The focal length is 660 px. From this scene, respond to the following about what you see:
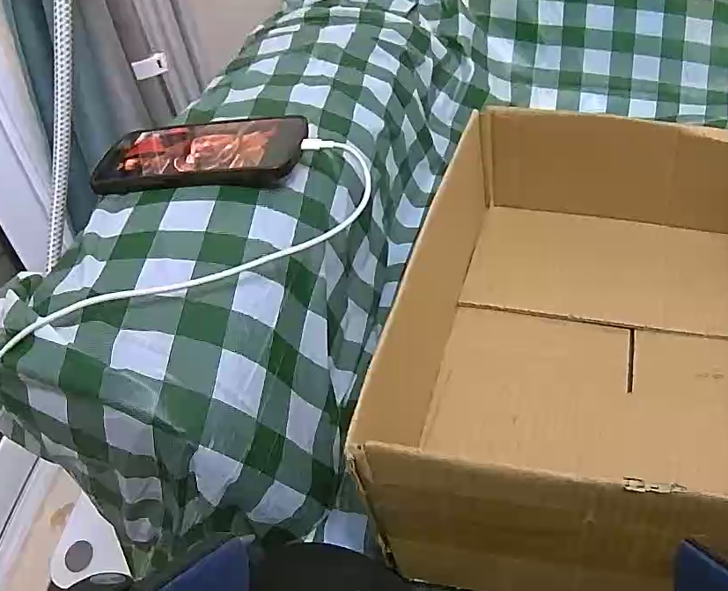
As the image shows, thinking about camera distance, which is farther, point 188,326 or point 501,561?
point 188,326

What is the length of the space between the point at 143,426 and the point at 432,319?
0.201 metres

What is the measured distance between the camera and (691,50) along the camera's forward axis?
68.3cm

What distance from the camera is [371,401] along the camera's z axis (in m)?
0.332

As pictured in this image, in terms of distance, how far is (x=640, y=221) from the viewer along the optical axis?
0.542 metres

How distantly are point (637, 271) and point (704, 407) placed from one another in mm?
142

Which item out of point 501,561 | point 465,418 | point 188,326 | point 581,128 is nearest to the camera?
point 501,561

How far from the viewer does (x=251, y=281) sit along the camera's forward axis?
395 mm

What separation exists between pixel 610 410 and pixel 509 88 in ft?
1.574

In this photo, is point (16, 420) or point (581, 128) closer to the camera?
point (16, 420)

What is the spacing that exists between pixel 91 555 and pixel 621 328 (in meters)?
0.882

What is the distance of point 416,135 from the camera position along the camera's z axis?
2.135ft

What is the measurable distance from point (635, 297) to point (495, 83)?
14.96 inches

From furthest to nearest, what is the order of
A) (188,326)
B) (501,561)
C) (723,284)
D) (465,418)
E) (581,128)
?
(581,128)
(723,284)
(465,418)
(188,326)
(501,561)

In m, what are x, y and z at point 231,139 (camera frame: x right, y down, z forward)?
(-0.099, -0.116, 0.470)

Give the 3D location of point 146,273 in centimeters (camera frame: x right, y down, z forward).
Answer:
(-13.2, -1.5, 38.2)

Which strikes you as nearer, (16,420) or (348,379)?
(16,420)

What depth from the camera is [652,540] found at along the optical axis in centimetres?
27.3

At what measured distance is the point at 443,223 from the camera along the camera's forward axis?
44.3 cm

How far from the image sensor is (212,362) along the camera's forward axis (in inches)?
13.92

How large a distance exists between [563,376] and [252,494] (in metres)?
0.223

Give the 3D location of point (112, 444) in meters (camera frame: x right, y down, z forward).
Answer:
(-0.145, 0.079, 0.346)

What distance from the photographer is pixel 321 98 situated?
0.544 m
